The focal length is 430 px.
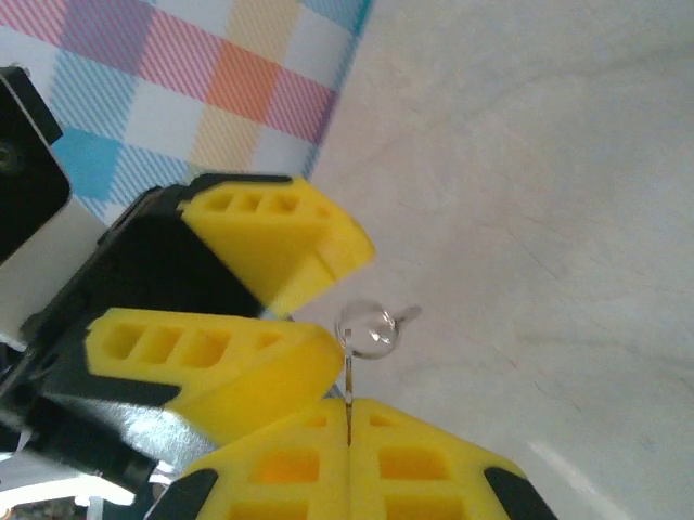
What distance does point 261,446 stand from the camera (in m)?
0.070

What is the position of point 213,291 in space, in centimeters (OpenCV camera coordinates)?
(-5.1, 1.2, 16.9)

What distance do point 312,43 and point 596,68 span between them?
1.470ft

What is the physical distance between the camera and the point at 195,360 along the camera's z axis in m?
0.100

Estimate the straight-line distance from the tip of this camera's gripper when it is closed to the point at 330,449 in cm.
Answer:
2.4

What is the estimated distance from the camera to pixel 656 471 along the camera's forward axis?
0.714 feet

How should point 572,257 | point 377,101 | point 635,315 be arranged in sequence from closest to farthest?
point 635,315 < point 572,257 < point 377,101

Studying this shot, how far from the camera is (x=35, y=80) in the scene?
505mm

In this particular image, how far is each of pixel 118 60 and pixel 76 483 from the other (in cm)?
55.1

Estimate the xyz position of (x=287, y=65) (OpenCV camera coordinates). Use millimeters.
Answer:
(-80, -289, 625)

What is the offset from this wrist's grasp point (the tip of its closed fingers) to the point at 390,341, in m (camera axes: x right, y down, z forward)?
(0.044, 0.040, 0.304)

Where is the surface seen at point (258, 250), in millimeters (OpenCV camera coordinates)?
(-28, -4, 144)

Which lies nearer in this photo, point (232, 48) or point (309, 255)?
point (309, 255)

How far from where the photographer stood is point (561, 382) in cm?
26.7

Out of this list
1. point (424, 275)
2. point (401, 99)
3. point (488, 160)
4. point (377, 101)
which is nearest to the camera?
point (488, 160)

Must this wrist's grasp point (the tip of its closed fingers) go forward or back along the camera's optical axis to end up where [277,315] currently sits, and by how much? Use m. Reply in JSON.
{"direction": "forward", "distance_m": 0.077}

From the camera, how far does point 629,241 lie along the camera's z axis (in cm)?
24.9

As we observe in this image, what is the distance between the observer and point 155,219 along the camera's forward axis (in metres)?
0.147

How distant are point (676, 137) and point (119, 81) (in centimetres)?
58.6

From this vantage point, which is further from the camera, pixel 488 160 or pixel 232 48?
pixel 232 48

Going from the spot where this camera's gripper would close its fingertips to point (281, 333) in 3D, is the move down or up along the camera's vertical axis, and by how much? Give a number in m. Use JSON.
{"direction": "up", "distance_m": 0.019}

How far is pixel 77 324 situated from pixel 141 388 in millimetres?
43

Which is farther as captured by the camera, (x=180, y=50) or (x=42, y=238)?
(x=180, y=50)

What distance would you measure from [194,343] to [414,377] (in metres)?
0.305

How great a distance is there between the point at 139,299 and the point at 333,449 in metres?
0.104

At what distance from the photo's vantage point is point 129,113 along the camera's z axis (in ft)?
1.840

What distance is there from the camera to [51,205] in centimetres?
12.9
